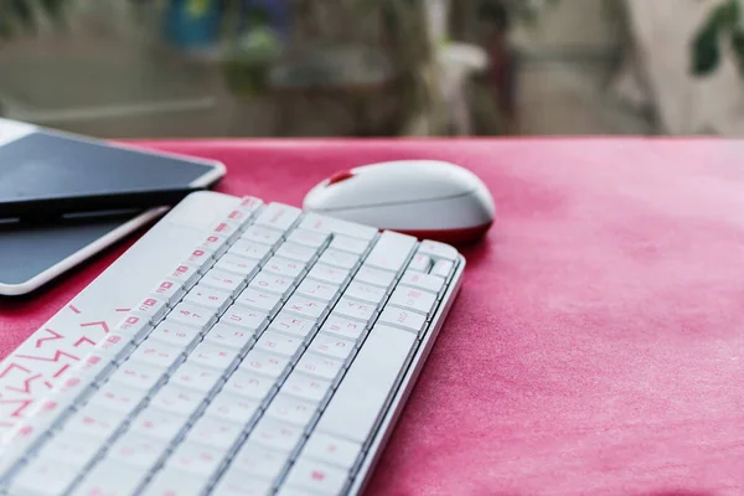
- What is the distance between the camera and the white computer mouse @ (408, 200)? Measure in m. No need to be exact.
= 0.71
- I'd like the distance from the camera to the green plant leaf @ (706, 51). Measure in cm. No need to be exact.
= 154
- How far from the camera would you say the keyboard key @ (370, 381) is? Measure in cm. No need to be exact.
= 56
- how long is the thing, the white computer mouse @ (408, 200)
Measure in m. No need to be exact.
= 0.10
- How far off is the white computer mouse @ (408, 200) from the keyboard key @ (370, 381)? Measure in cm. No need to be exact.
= 17
